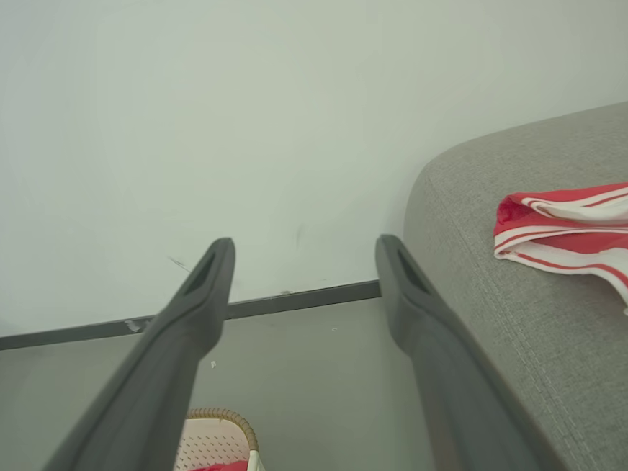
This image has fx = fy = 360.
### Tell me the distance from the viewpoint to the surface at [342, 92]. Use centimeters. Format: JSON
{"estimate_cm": 50.4}

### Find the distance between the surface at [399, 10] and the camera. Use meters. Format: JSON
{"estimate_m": 0.442}

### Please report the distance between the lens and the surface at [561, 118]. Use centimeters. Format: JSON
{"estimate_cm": 44.1}

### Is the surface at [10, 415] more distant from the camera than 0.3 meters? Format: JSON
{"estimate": true}

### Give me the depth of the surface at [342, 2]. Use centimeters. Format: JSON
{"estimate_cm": 43.8}

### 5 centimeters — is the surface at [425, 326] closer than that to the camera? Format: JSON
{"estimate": false}

